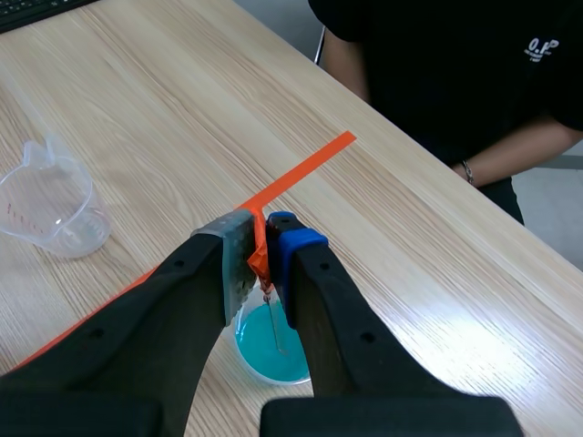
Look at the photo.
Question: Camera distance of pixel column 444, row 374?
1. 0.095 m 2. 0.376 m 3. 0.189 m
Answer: 2.

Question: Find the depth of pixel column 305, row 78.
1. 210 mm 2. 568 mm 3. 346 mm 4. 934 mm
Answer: 2.

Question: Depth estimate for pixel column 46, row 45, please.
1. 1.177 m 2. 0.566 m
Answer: 2.

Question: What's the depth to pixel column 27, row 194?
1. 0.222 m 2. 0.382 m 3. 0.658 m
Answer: 2.

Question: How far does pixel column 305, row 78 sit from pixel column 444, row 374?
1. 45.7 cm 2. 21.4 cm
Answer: 1.

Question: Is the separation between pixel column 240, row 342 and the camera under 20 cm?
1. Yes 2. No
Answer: 2.

